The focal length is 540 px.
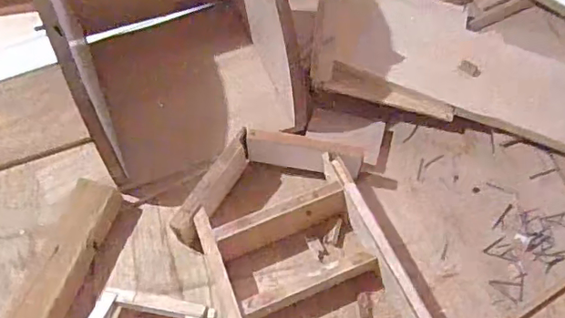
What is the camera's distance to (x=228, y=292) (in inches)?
25.32

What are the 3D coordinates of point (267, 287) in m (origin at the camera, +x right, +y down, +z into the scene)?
(-0.019, 0.168, 0.697)

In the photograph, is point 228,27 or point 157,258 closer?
point 157,258

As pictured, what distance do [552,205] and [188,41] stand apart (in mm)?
626

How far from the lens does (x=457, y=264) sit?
2.330 ft

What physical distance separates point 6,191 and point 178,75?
0.309m

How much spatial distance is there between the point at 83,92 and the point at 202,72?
24.9 centimetres

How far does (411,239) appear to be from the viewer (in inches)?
28.64

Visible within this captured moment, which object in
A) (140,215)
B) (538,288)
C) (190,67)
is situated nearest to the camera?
(538,288)

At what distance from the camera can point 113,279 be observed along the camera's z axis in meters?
0.715

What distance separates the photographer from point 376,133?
0.830 m

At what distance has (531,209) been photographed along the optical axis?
2.448 ft

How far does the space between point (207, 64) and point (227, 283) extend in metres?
0.396

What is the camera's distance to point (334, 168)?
72.9cm

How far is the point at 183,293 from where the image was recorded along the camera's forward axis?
2.279ft

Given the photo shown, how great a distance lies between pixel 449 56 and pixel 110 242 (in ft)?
1.913

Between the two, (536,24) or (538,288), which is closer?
(538,288)

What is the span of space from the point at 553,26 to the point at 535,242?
44.4 centimetres

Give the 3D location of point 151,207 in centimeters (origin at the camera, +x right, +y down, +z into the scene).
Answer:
(-18.9, 7.0, 78.6)

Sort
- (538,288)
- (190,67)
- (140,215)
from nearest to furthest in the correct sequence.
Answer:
(538,288) < (140,215) < (190,67)

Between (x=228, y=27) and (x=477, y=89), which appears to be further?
(x=228, y=27)

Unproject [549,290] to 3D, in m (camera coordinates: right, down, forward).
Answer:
(0.349, 0.171, 0.675)

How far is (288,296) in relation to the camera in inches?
25.90
